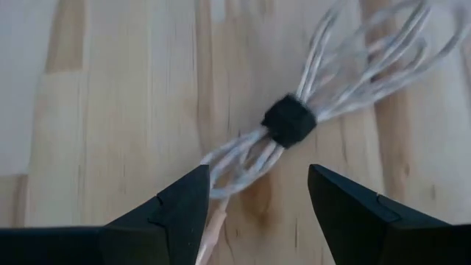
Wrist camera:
| tool tip to the black strap along axis | 1.7 cm. |
| Hand cam up/down from the tool axis for the black strap | Up. |
| lateral correction for the black strap | Right. |
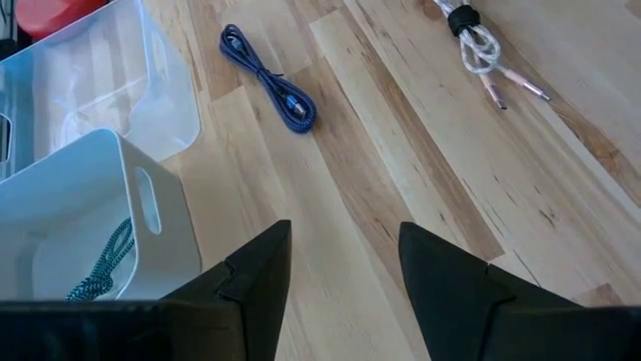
| tool tip to the white bin at pixel (81,217) along axis | 20.1 cm. |
| lateral correction for the white bin at pixel (81,217) | Left. |
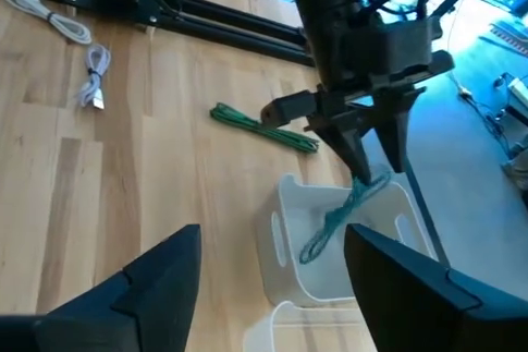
| tool tip to the white bin at pixel (336,252) along axis | 30.3 cm. |
| lateral correction for the white bin at pixel (336,252) | Right. |
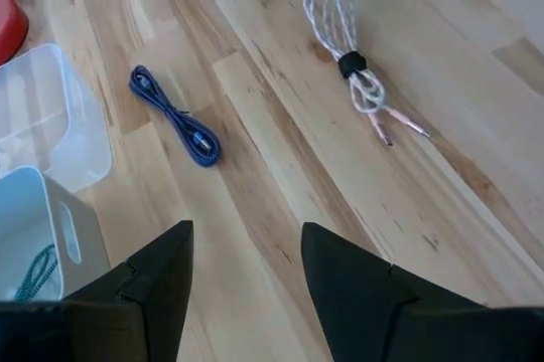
| tool tip to the grey bin at pixel (2,252) along axis | 20.7 cm. |
| lateral correction for the grey bin at pixel (2,252) | Left. |
